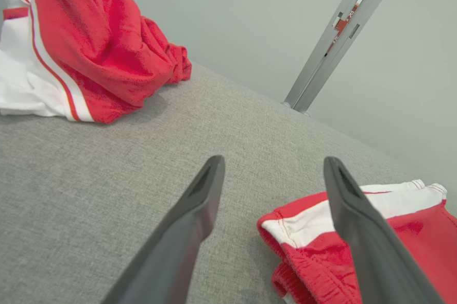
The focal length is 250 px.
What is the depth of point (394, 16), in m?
0.578
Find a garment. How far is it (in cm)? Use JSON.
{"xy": [82, 58], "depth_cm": 18.3}
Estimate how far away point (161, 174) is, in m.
0.196
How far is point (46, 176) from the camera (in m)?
0.158
